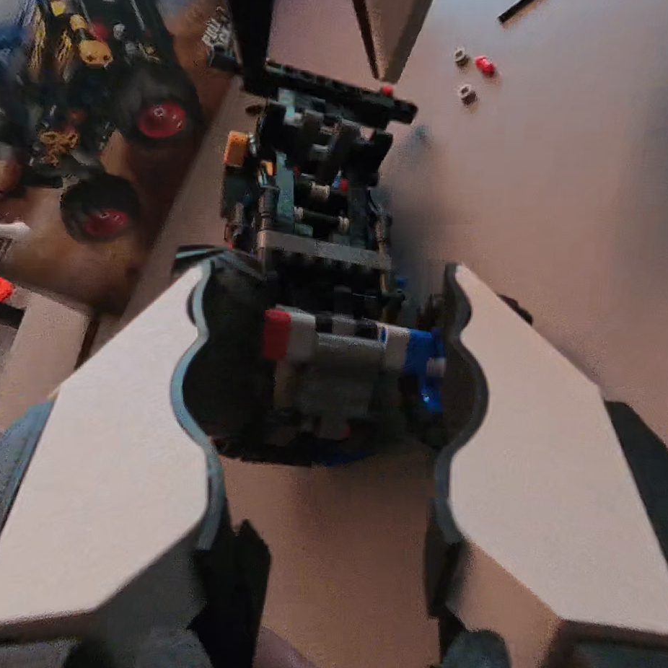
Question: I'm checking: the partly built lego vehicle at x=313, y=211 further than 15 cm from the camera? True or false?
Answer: True

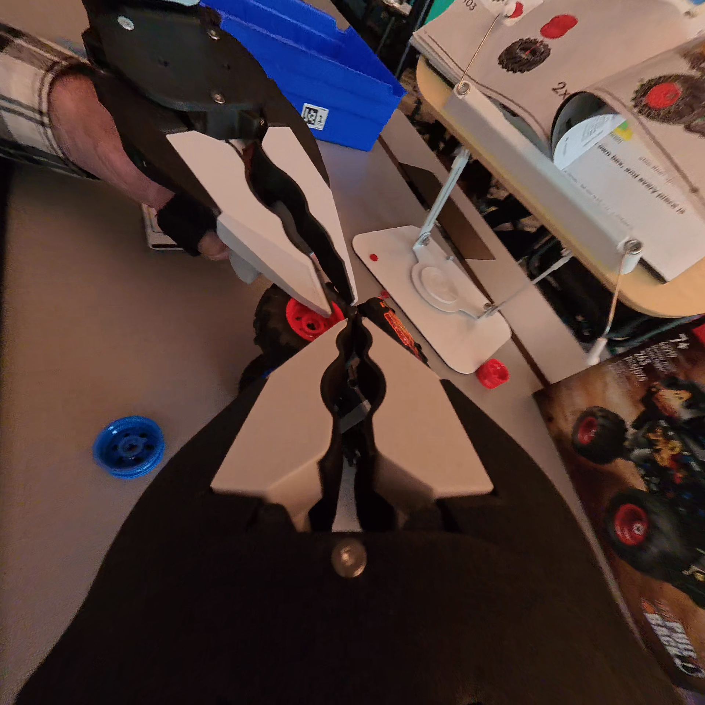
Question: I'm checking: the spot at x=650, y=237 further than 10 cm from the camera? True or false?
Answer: True

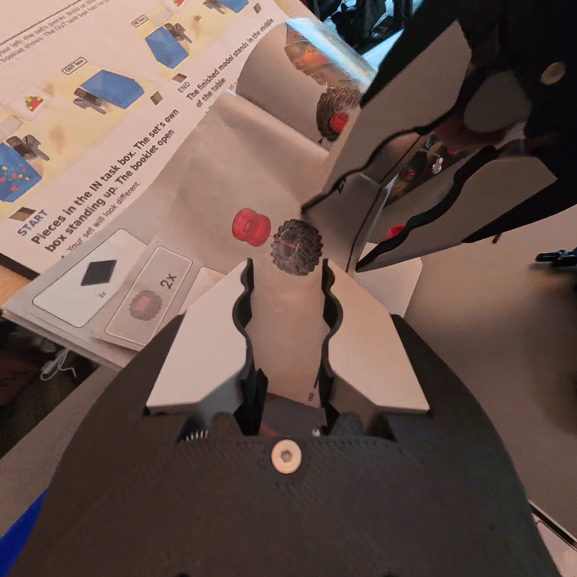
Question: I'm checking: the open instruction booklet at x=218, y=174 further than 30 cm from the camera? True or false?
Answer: False

